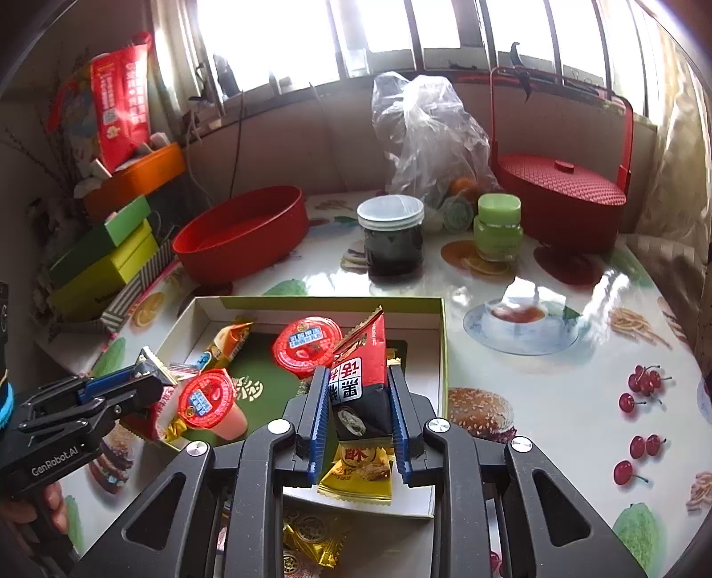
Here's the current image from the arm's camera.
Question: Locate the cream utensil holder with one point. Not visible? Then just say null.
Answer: null

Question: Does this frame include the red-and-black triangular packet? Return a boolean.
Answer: true

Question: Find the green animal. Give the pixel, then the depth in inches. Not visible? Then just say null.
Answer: null

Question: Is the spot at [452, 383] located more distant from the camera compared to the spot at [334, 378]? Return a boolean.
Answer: true

